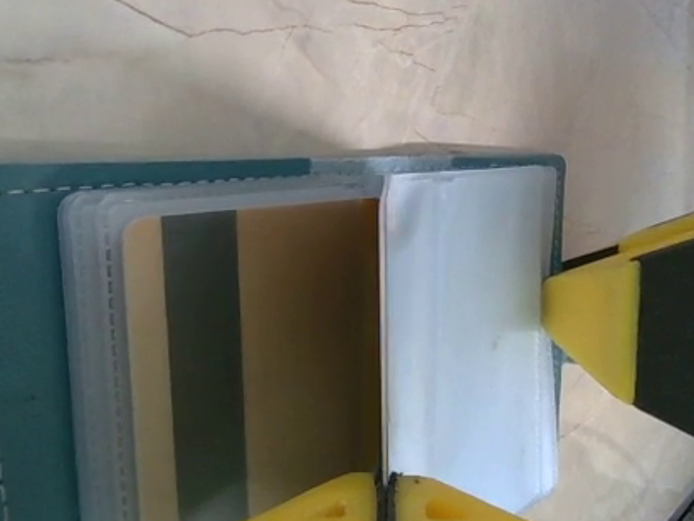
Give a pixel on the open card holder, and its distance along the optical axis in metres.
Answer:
(7, 365), 0.085 metres

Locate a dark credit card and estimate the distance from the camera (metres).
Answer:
[313,340], 0.113 metres

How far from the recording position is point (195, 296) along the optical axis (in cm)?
9.6

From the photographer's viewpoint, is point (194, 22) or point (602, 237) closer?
point (194, 22)

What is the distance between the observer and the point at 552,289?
0.173 m

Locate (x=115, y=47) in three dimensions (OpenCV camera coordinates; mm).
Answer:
(-32, -30, 94)

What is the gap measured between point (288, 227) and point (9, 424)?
0.157 feet

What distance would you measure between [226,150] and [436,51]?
0.060m

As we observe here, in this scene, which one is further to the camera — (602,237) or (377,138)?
(602,237)

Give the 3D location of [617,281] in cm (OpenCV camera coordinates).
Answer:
(6.4, 0.5, 15.2)

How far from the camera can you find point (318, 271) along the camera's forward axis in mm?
113

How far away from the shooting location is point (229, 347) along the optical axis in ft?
0.331

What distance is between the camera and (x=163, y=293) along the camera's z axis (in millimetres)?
92

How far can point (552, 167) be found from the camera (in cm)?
18.2

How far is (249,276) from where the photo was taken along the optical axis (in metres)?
0.103

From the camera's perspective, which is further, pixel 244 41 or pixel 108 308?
pixel 244 41

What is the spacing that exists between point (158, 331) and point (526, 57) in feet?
0.414

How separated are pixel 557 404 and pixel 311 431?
4.03 inches

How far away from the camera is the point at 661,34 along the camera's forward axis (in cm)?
23.8
